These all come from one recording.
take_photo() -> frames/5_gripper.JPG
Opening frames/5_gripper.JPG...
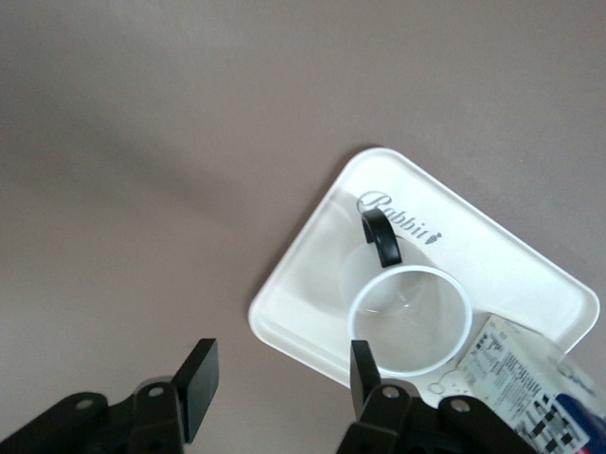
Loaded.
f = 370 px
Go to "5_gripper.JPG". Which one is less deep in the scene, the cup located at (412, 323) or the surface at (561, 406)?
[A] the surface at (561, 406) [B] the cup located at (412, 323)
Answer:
A
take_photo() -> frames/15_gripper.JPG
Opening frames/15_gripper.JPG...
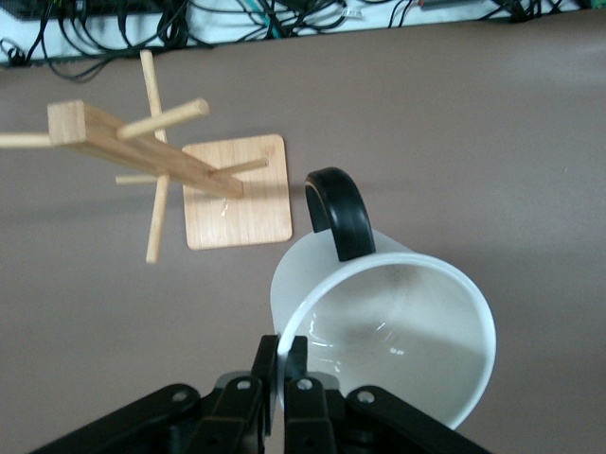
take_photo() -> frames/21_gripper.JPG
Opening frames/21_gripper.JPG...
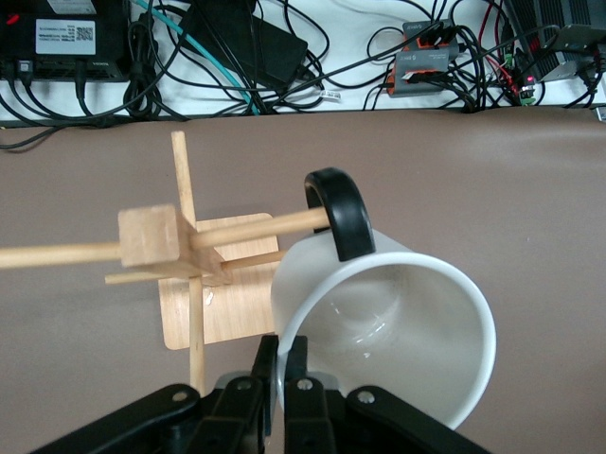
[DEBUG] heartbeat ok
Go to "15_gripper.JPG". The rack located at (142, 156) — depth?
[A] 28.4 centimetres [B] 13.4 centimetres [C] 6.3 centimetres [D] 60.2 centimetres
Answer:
A
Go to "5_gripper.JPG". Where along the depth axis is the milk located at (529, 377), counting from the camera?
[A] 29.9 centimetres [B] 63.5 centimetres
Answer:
A
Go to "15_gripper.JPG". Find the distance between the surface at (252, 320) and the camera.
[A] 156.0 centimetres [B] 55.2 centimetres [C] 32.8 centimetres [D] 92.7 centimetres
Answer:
B
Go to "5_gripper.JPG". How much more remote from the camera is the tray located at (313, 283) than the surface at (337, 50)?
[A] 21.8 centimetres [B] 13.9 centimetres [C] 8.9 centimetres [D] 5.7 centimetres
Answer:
D
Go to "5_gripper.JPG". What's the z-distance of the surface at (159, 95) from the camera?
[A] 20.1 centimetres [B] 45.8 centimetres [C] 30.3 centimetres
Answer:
C
